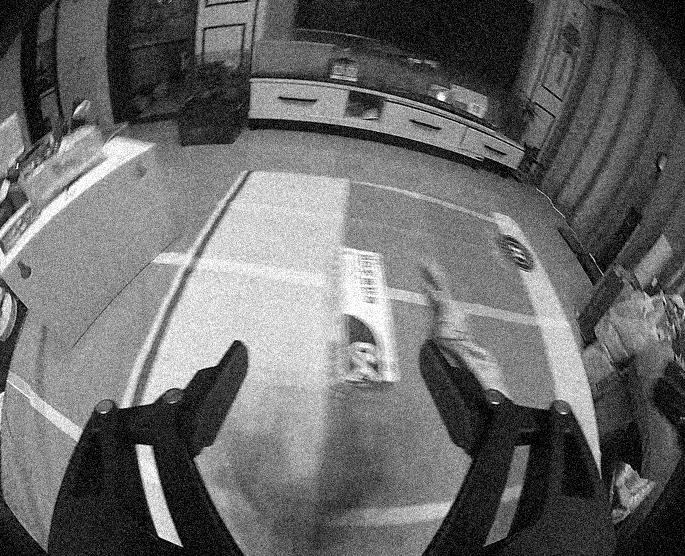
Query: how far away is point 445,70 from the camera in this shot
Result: It's about 134.7 centimetres away.
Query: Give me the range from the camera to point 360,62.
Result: Somewhere near 136.4 centimetres.
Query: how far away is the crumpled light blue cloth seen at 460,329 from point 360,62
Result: roughly 191.0 centimetres
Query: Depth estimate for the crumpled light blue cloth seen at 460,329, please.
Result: 21.5 centimetres or so.
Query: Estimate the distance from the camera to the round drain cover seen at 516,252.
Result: I'd say 36.0 centimetres.
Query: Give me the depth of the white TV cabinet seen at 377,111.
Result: That's 147.2 centimetres.
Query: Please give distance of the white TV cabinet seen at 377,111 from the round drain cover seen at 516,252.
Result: It's about 152.4 centimetres.
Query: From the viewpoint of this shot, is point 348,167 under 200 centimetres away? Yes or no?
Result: yes
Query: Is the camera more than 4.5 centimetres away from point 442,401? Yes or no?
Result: yes
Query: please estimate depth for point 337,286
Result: Roughly 23.9 centimetres.
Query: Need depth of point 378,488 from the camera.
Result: It's roughly 14.6 centimetres from the lens.
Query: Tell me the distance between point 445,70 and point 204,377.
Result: Approximately 217.0 centimetres.
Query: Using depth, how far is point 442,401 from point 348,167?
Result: Straight line: 139.4 centimetres.
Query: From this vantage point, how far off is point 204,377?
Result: Roughly 7.9 centimetres from the viewpoint.
